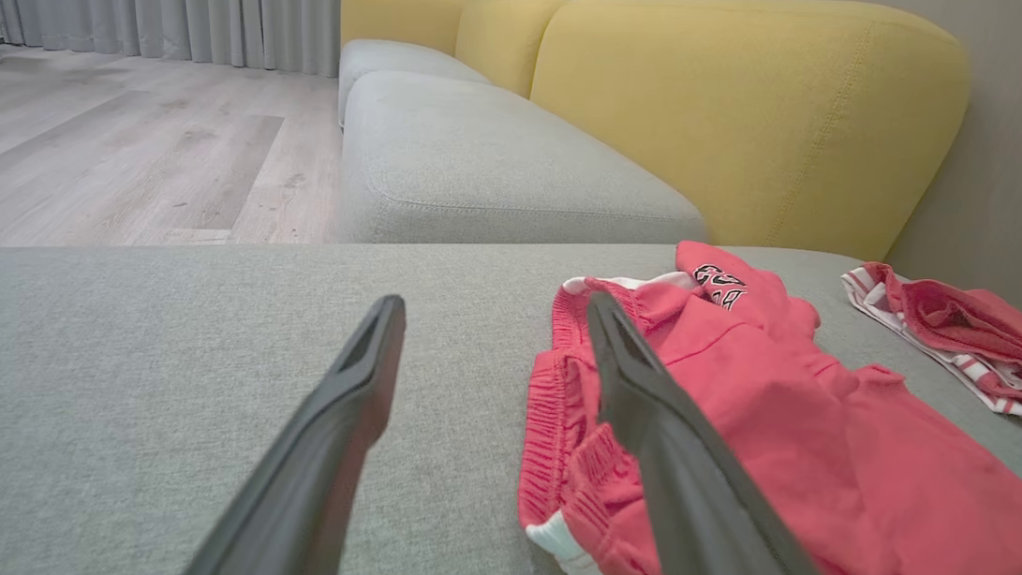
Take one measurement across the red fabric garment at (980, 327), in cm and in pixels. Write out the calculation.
Physical size ~ 4.6 cm
Endpoints: (966, 352), (999, 297)
Apparent size = sqrt((999 - 966)**2 + (352 - 297)**2) = 64 px
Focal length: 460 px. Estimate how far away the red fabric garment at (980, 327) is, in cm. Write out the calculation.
Depth = focal length * physical size / apparent size = 460 * 4.6 / 64 = 33.1 cm
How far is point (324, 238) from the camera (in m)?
1.133
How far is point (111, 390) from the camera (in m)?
0.197
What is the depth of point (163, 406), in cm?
19.4
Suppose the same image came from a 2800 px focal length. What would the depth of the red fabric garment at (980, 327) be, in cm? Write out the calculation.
Depth = focal length * physical size / apparent size = 2800 * 4.6 / 64 = 201.2 cm
